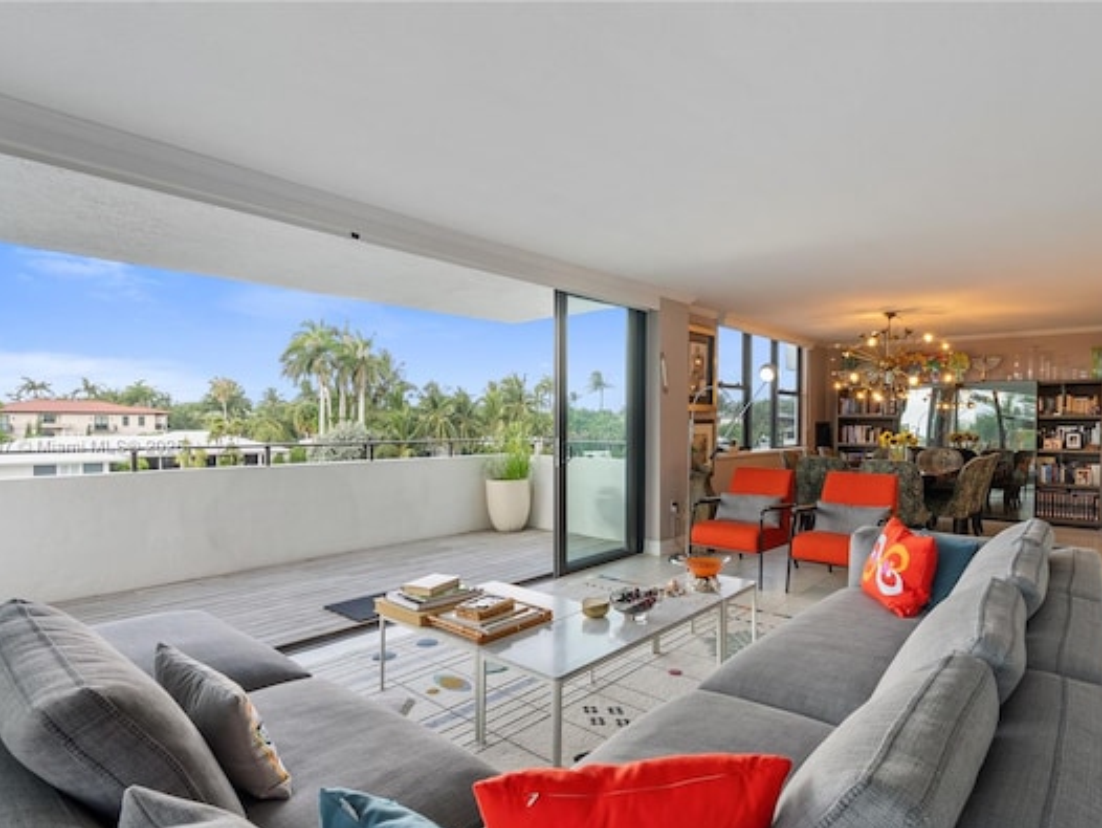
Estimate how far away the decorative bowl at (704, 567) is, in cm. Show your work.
Opposite edges: (685, 564), (724, 564)
Physical span: about 19.8 cm
Span in the image = 724 - 685 = 39 px
Focal length: about 660 px
Depth = focal length * physical span / span in the image = 660 * 19.8 / 39 = 335.1 cm
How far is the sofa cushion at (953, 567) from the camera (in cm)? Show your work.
Opposite edges: (934, 532), (934, 607)
Physical span: about 32.9 cm
Span in the image = 607 - 532 = 75 px
Depth = focal length * physical span / span in the image = 660 * 32.9 / 75 = 289.5 cm
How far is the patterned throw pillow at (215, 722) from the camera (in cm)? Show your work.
Opposite edges: (169, 644), (283, 800)
Physical span: about 40.8 cm
Span in the image = sqrt((283 - 169)^2 + (800 - 644)^2) = 193 px
Depth = focal length * physical span / span in the image = 660 * 40.8 / 193 = 139.5 cm
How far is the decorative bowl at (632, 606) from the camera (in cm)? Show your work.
Opposite edges: (609, 599), (660, 599)
Physical span: about 22.7 cm
Span in the image = 660 - 609 = 51 px
Depth = focal length * physical span / span in the image = 660 * 22.7 / 51 = 293.8 cm
